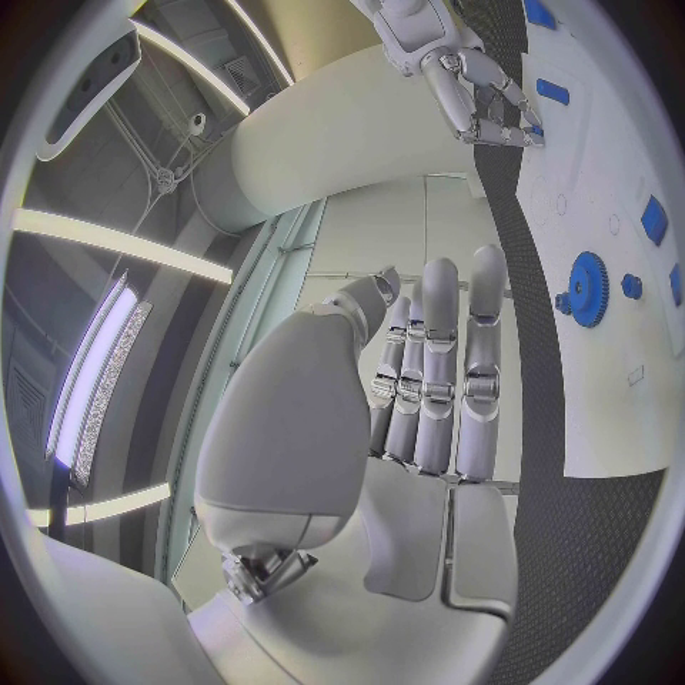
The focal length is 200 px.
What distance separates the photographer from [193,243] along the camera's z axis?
51.07 inches

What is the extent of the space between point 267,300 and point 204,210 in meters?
0.916

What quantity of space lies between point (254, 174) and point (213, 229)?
711 mm

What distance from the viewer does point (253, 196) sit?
1.194 meters

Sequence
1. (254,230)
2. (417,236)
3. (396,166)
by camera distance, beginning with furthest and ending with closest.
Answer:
(254,230) > (417,236) > (396,166)

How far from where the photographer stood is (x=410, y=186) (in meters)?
1.337

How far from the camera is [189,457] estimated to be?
4.422 feet

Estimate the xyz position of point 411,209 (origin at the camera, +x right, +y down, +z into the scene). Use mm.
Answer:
(488, -801, 1261)

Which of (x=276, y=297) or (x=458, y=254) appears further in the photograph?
(x=276, y=297)

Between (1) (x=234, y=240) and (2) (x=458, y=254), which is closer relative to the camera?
(2) (x=458, y=254)

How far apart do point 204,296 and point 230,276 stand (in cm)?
59.7

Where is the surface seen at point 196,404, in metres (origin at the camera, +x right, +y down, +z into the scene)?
(-1.367, 0.446, 1.430)

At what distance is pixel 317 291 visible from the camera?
131.6 centimetres

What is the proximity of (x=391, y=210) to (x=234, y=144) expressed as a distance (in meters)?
1.198

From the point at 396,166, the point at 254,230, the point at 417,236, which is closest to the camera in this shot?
the point at 396,166

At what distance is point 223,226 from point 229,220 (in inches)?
4.55

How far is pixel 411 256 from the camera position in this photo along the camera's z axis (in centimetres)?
115.0

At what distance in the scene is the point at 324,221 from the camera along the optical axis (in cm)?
151.4

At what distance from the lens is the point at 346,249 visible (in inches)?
52.79

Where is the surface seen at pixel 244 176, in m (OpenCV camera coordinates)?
(-0.718, -0.952, 1.073)

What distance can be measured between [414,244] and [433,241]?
0.413ft

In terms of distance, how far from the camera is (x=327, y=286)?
4.259ft

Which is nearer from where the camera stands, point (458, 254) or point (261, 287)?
point (458, 254)
